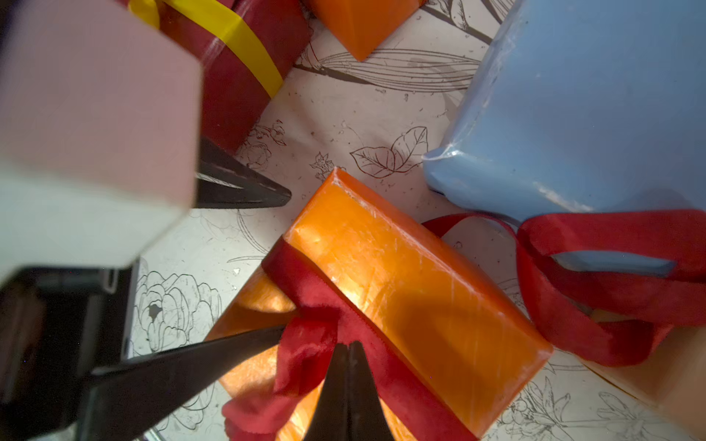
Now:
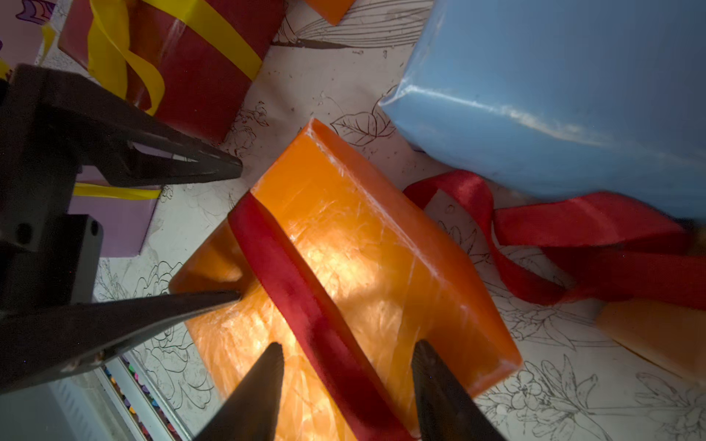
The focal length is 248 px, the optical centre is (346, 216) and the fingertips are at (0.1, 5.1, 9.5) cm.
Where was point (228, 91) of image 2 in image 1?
[249, 108]
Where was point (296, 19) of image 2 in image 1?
[321, 47]
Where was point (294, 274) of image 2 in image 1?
[337, 305]
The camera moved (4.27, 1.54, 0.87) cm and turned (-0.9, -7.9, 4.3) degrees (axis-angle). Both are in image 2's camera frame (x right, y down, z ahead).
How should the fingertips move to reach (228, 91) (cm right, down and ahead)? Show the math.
In image 1: (249, 108)
Lens distortion: small
With the camera's turn undone = (249, 108) rotated by (0.9, 7.9, -4.3) degrees = (279, 114)
Parallax in x = 279 − 228 = 51 px
Pixels from centre = 279 − 346 = -67 px
Depth = (focal length × move right − pixels from centre × move ahead) ÷ parallax = (248 × 4.27 − (-67) × 0.87) ÷ 51 = (1058.96 − (-58.29)) ÷ 51 = 1117.25 ÷ 51 = 21.9 cm
Right of the camera ≈ -10.5 cm
Down from the camera ≈ -10.3 cm
From the fingertips = (right, down, depth) − fingertips = (-10.5, -10.3, 21.9) − (0.1, 5.1, 9.5) = (-10.6, -15.4, 12.4) cm
If I closed now, would that point be between the fingertips? no
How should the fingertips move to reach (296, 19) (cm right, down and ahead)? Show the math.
In image 1: (321, 47)
Lens distortion: small
With the camera's turn undone = (321, 47) rotated by (0.9, 7.9, -4.3) degrees = (342, 44)
Parallax in x = 342 − 296 = 46 px
Pixels from centre = 342 − 346 = -4 px
Depth = (focal length × move right − pixels from centre × move ahead) ÷ parallax = (248 × 4.27 − (-4) × 0.87) ÷ 46 = (1058.96 − (-3.48)) ÷ 46 = 1062.44 ÷ 46 = 23.1 cm
Right of the camera ≈ -4.6 cm
Down from the camera ≈ -17.1 cm
From the fingertips = (right, down, depth) − fingertips = (-4.6, -17.1, 23.1) − (0.1, 5.1, 9.5) = (-4.7, -22.2, 13.6) cm
If I closed now, would that point be between the fingertips? no
